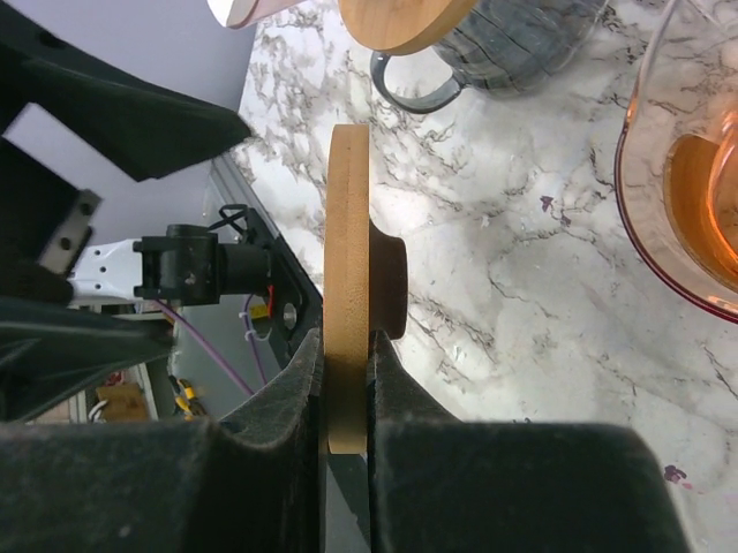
Checking: how far is the disc at x=692, y=173 from my camera right now?
(1) 269mm
(2) 123mm
(3) 57mm
(4) 26mm

2

Please report the distance between the lens and point x=302, y=135.
(1) 943mm
(2) 501mm

2

Estimate the camera's range to point x=668, y=388.
(1) 117mm
(2) 721mm
(3) 214mm
(4) 393mm

3

If you stretched a string from the disc at x=692, y=173 straight to point x=302, y=135, how long would it be?
(1) 1833mm
(2) 433mm
(3) 211mm
(4) 891mm

2

Where along the depth axis is point x=215, y=406, counting from the camera?
(1) 389mm
(2) 764mm

2

What's the range from the camera to point x=462, y=160?
(1) 315mm
(2) 474mm

1

Say which is more distant from the camera: point x=517, y=92 or point x=85, y=126.
(1) point x=85, y=126
(2) point x=517, y=92

2

